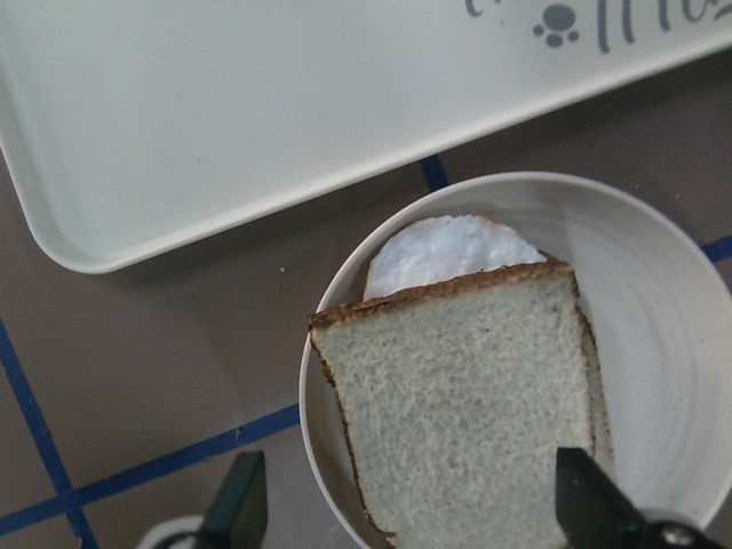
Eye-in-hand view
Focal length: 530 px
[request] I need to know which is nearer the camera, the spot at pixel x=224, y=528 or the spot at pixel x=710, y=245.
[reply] the spot at pixel x=224, y=528
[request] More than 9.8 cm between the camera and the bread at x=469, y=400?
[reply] yes
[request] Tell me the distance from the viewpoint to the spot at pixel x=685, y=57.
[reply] ~24.0 cm
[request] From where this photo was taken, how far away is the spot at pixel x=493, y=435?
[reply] ~22.3 cm
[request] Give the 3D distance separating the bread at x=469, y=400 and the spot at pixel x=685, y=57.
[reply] ~18.3 cm
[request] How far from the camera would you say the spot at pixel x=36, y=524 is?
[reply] ~28.2 cm
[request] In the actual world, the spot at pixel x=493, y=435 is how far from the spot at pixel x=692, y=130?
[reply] ~16.9 cm
